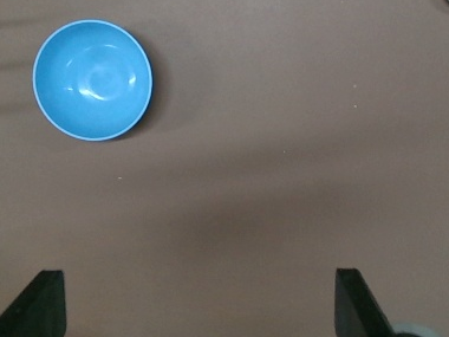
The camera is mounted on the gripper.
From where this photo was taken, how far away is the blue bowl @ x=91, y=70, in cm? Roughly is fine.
55

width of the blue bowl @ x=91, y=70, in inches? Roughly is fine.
5

